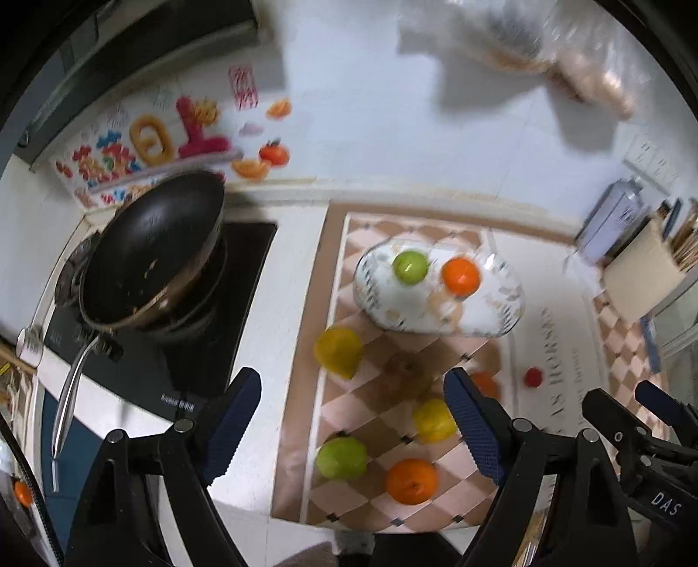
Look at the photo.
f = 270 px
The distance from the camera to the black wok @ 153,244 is 15.8 inches.
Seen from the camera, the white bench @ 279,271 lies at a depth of 17.4 inches.
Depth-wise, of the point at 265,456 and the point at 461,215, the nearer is the point at 265,456.
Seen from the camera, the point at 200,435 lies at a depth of 2.6 inches.
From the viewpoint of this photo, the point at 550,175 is 14.8 inches away.
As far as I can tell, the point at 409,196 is 19.1 inches from the camera.
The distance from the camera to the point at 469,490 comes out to 10.3 inches.
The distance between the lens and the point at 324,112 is 14.1 inches.
